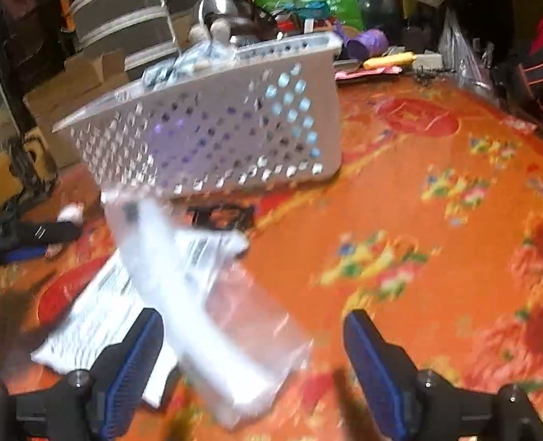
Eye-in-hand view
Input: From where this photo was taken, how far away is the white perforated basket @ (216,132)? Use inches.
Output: 10.2 inches
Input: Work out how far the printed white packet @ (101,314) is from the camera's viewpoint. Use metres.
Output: 0.187 metres
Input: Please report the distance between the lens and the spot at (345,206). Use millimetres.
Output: 259 millimetres
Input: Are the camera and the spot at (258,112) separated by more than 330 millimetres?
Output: no
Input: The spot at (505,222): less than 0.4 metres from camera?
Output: yes
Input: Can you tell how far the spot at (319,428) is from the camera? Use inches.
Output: 4.9 inches
